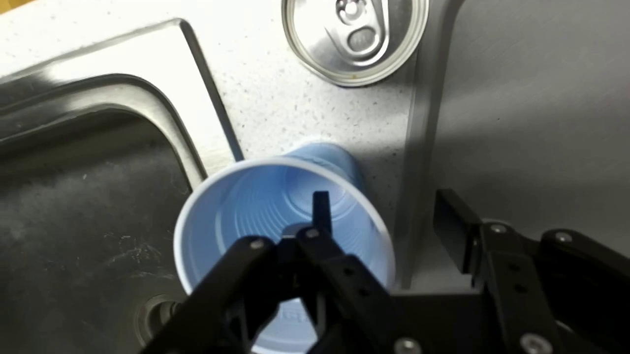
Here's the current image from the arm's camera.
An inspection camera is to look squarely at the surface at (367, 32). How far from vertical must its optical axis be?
roughly 7 deg

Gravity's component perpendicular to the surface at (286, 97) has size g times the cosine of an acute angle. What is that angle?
roughly 0 deg

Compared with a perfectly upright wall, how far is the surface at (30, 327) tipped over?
roughly 88 deg

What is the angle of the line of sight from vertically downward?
roughly 18 deg

